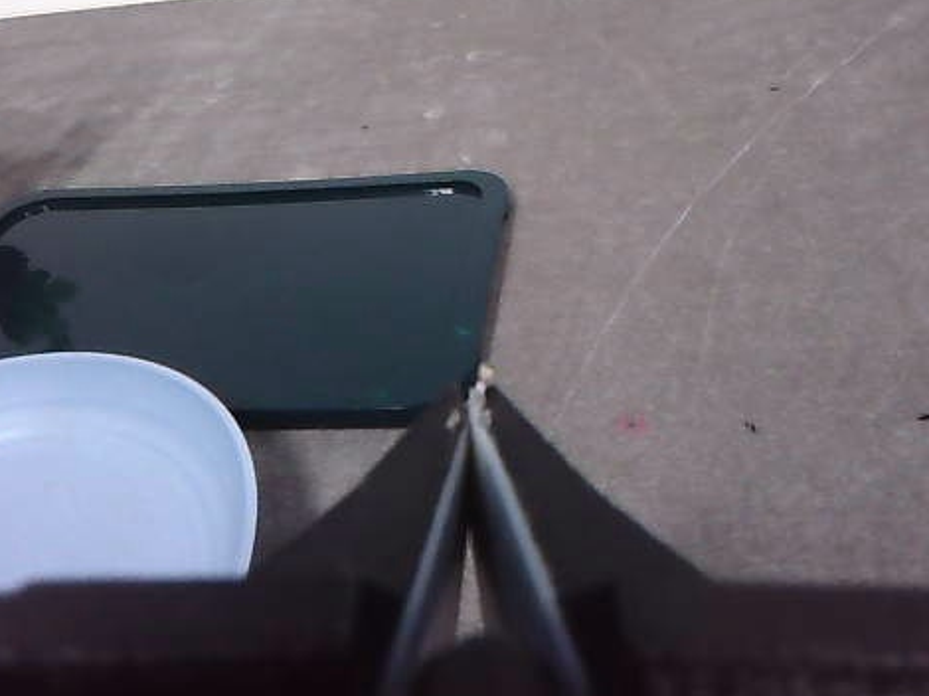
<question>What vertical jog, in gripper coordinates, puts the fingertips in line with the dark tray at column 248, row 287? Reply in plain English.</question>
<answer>The up/down offset of the dark tray at column 248, row 287 from the tool axis, in the tool frame, is 3.4 inches down.</answer>
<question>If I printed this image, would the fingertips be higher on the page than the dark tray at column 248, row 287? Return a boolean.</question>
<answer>False.</answer>
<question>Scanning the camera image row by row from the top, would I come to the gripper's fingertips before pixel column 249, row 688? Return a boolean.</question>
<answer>True.</answer>
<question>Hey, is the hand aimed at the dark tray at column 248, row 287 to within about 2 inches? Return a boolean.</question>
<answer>false</answer>
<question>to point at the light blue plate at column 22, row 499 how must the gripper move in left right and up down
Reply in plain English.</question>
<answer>The gripper is lined up with the light blue plate at column 22, row 499 once it moves 5.9 inches to the left and 4.7 inches down.</answer>
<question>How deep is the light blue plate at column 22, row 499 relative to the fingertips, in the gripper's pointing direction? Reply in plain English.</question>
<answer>The approach depth from the fingertips to the light blue plate at column 22, row 499 is about 5.7 inches.</answer>
